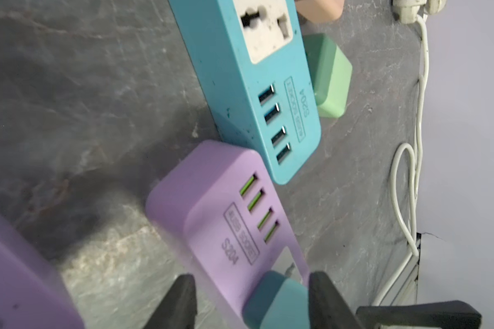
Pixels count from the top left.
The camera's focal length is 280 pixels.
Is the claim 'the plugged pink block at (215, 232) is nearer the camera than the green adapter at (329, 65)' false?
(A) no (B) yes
A
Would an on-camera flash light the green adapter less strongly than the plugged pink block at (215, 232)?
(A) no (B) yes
B
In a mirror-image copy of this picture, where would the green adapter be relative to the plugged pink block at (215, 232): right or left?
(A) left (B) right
A
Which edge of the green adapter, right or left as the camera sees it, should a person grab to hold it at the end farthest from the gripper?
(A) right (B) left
A
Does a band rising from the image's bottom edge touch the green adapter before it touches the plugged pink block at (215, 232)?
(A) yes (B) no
B
